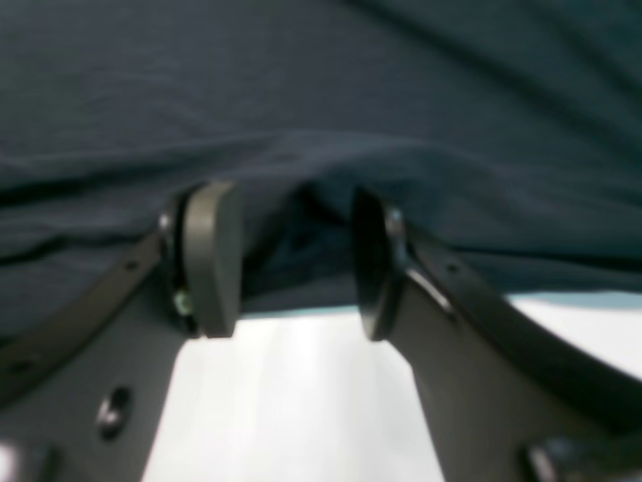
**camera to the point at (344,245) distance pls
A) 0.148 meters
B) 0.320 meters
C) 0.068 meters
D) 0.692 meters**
A) 0.148 meters

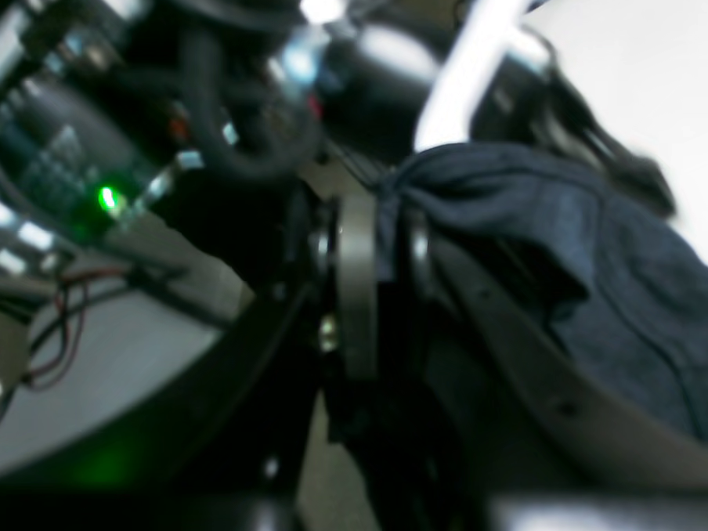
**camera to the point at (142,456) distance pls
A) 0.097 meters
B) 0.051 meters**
B) 0.051 meters

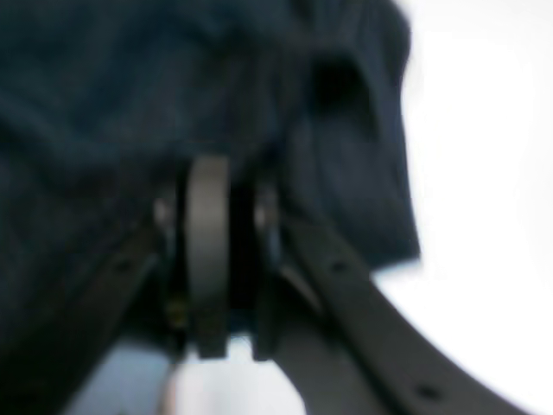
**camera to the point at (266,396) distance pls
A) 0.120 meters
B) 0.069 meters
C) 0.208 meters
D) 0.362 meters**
A) 0.120 meters

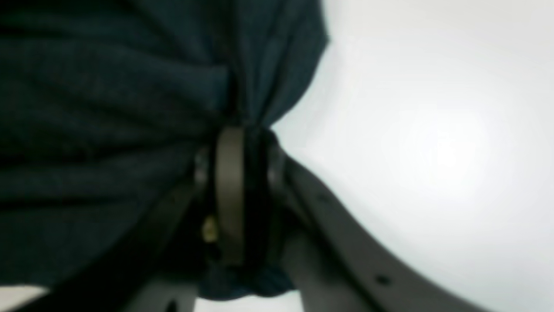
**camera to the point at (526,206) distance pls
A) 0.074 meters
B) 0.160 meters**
B) 0.160 meters

